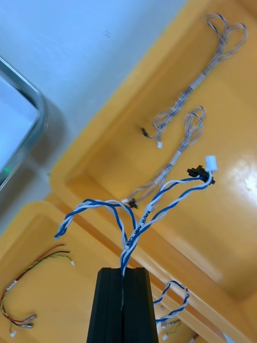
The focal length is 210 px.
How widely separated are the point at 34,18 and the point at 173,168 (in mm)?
249

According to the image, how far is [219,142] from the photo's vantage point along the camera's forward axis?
0.865 feet

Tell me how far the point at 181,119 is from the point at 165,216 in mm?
129

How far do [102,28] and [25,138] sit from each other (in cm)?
16.5

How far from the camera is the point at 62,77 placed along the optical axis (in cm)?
26.4

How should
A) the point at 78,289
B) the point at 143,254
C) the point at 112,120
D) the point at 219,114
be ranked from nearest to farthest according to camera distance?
the point at 112,120 < the point at 143,254 < the point at 219,114 < the point at 78,289

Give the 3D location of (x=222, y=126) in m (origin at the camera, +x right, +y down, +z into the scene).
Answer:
(0.121, -0.055, 0.260)

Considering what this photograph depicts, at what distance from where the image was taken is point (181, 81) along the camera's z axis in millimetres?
250

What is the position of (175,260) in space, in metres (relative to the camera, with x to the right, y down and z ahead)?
(0.066, 0.114, 0.271)

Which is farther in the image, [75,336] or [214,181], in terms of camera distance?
[75,336]

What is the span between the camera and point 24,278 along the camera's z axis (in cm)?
32.1

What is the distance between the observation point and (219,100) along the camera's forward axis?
9.98 inches

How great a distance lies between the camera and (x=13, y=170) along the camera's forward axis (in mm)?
262

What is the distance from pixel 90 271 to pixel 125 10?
0.346 m

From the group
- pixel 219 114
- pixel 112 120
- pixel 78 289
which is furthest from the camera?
pixel 78 289

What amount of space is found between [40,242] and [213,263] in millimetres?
250

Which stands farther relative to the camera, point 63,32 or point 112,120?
point 63,32

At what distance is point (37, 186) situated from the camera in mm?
295

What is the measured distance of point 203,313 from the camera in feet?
0.795

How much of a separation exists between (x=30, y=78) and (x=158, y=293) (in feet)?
0.991

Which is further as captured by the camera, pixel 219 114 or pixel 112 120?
pixel 219 114

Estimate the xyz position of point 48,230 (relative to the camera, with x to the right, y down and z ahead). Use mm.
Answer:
(-109, 86, 303)

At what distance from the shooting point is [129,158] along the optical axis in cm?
27.5
